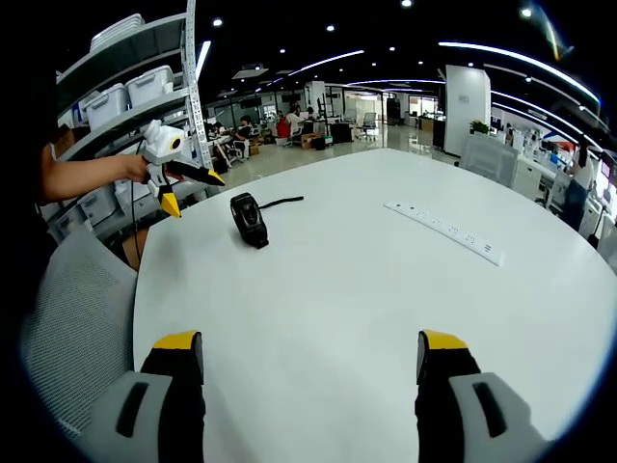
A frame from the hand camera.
Query: Could you figure out which of pixel (407, 356) and the tape measure @ (249, 221) is farther away?
Result: In terms of distance to the camera, between pixel (407, 356) and the tape measure @ (249, 221) the larger belongs to the tape measure @ (249, 221).
Query: Need the camera-distance difference: pixel (237, 136) minus pixel (321, 371). (Unit: inches)
Result: The difference in camera distance, pixel (237, 136) minus pixel (321, 371), is 148.5 in.
Query: Distance from pixel (167, 313) to the tape measure @ (249, 221) in inches?
Result: The straight-line distance between the tape measure @ (249, 221) and pixel (167, 313) is 8.5 in.
Query: Give me the range from the camera to pixel (387, 273). (Unit: inches)
Result: The picture puts pixel (387, 273) at a depth of 11.3 in.
Query: What's the z-distance of pixel (424, 296) from the camera in inches?
Result: Pixel (424, 296) appears at a camera distance of 9.6 in.
